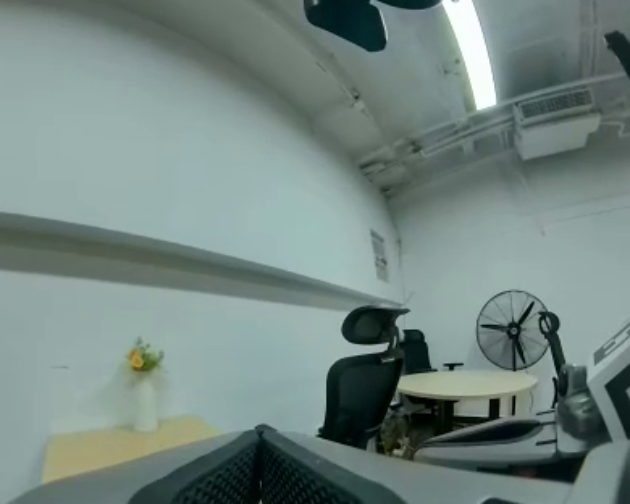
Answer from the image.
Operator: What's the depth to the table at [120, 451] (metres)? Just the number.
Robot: 0.423
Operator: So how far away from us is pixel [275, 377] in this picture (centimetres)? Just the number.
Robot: 133.7
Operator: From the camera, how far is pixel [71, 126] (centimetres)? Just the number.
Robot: 67.3
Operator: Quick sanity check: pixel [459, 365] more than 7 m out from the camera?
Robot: No.
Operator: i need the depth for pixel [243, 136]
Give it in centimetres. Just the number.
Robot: 154.9
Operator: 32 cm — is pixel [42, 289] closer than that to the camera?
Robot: No.
